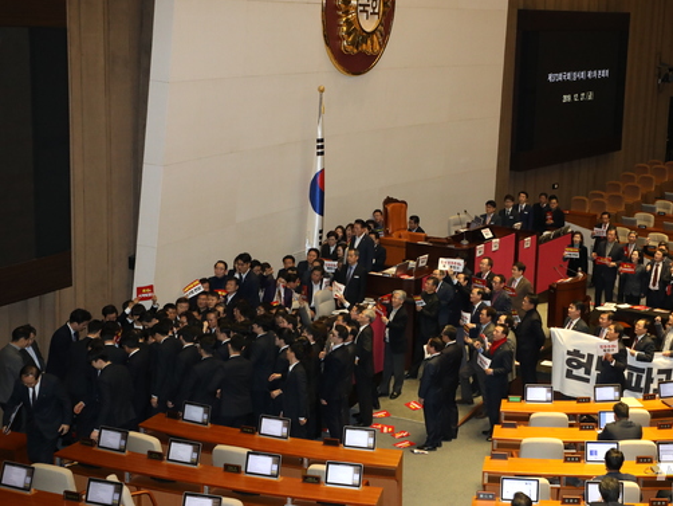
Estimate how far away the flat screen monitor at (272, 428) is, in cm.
1025.8
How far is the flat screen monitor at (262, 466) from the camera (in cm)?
934.4
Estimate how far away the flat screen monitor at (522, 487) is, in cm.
915.6
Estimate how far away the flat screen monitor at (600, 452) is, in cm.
1002.3
